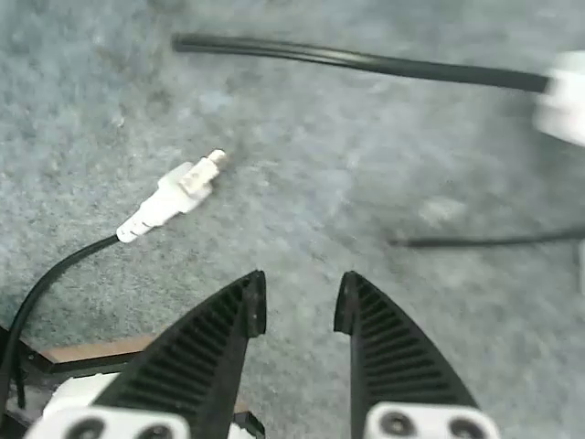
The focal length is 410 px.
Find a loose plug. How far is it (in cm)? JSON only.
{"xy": [178, 196], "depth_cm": 15.5}
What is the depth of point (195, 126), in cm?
15.5
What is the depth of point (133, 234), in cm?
16.6
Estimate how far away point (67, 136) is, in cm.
15.4
